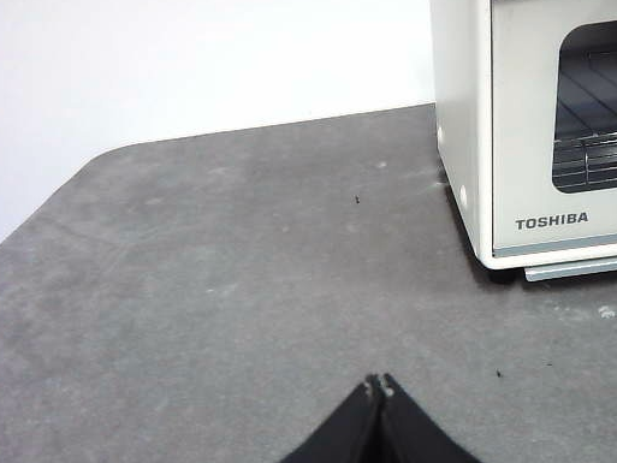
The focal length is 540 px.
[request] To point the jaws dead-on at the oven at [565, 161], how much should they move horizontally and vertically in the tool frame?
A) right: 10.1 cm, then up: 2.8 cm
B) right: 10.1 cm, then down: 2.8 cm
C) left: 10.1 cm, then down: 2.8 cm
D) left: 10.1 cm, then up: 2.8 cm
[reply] A)
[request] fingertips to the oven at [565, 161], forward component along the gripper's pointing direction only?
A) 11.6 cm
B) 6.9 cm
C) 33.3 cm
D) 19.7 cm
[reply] D)
